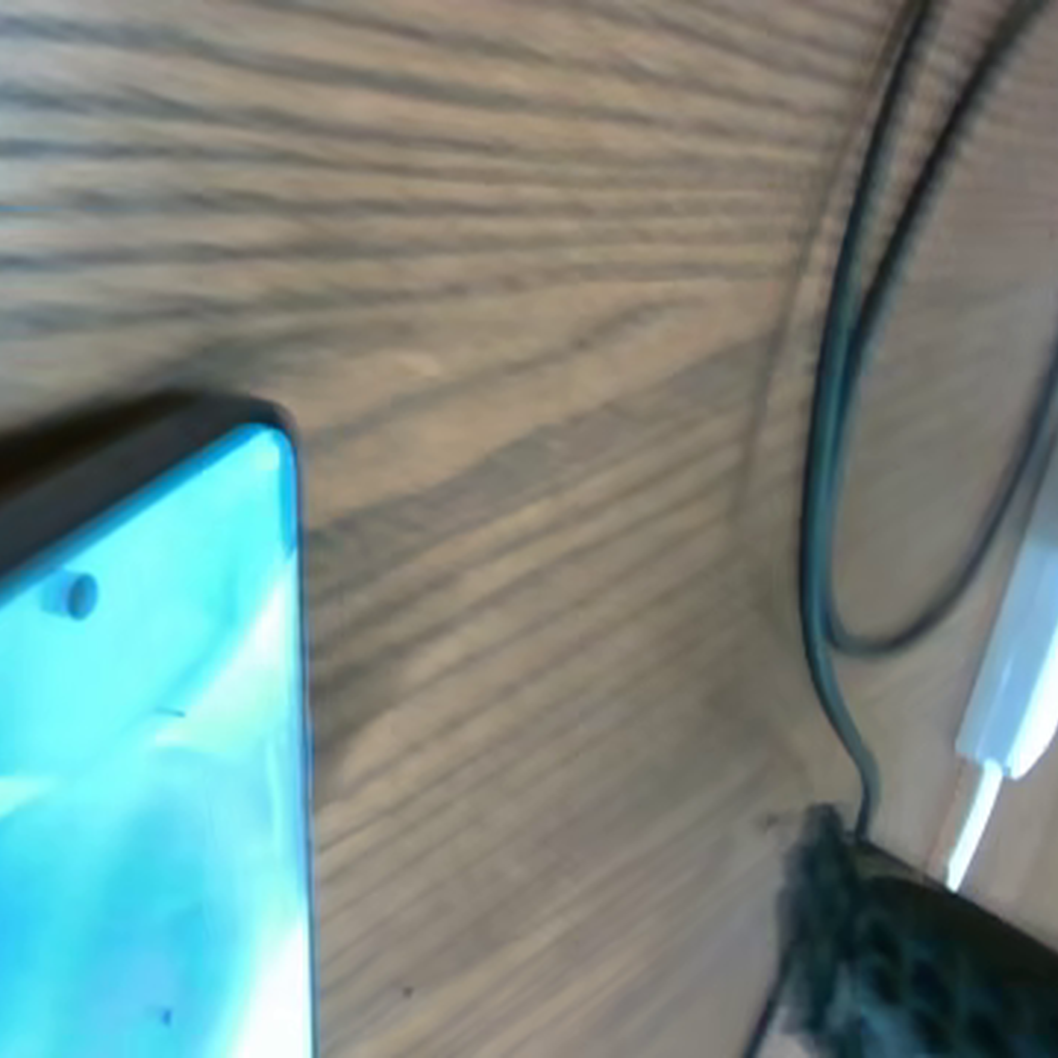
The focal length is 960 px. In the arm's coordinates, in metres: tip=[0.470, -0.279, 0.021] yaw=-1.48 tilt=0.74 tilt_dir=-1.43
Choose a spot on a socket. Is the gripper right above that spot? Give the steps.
Socket: at (1041, 653)
Where the gripper would land: (278, 783)
Gap right in the picture: about 0.360 m
Gap up in the picture: about -0.127 m (measured parallel to the ground, though from here the point appears above the landing spot)
Picture right, in the arm's axes = (cos(yaw), sin(yaw)) = (cos(-1.48), sin(-1.48)) = (0.091, -0.996)
Picture up, in the arm's axes = (-sin(yaw), cos(yaw)) = (0.996, 0.091)
Move = gap right * picture right + gap up * picture up = 0.360 * (0.091, -0.996) + (-0.127) * (0.996, 0.091) = (-0.094, -0.370) m
Target = tip + move = (0.470, -0.279) + (-0.094, -0.370) = (0.376, -0.649) m
Length of the move = sqrt((-0.094)^2 + (-0.370)^2) = 0.382 m
Lined up (within 0.02 m)? 0.382 >= 0.02, so no
